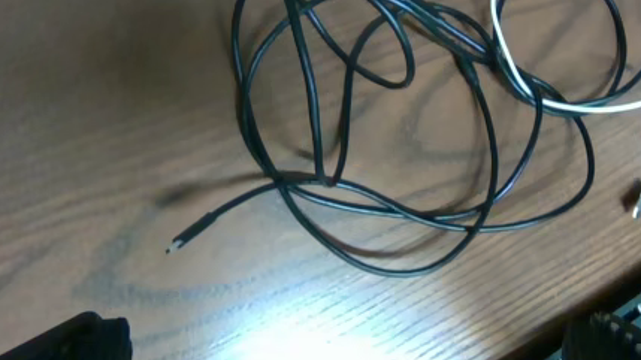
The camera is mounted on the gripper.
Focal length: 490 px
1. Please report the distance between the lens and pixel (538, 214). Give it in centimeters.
~33.9 cm.
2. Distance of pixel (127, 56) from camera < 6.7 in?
No.
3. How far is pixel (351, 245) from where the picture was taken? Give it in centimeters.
~31.5 cm.
